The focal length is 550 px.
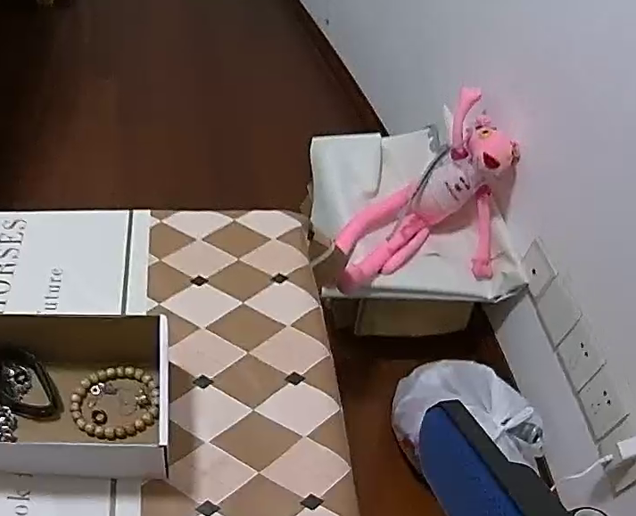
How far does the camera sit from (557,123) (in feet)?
2.726

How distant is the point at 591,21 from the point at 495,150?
0.288 m

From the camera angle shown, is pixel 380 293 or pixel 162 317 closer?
pixel 162 317

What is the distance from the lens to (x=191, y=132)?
4.983 feet

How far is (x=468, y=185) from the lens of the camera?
98.1 cm

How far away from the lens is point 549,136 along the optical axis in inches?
33.74

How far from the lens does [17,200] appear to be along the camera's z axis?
121.0cm

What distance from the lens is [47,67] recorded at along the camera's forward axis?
1686 mm

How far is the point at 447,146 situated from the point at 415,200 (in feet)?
0.390

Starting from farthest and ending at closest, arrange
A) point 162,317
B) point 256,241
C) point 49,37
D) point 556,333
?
1. point 49,37
2. point 556,333
3. point 256,241
4. point 162,317

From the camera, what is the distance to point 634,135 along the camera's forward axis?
26.46 inches

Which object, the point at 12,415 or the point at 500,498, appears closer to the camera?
the point at 500,498

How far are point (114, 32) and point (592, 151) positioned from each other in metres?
1.829

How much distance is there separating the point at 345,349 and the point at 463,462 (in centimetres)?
98.2

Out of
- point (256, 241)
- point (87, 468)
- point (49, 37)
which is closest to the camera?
point (87, 468)

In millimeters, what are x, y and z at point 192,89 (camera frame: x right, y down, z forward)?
(-392, -546, 1683)

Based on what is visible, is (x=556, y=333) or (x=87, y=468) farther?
(x=556, y=333)

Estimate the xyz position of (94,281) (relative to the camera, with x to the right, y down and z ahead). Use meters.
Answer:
(-0.230, 0.025, 0.535)

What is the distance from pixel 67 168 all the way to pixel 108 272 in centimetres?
92.4

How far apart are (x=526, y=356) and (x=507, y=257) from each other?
184 mm

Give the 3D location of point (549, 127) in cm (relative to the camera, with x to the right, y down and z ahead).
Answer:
(39.8, -21.0, 85.2)

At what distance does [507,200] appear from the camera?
99.6cm

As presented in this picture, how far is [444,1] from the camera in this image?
1.096 metres
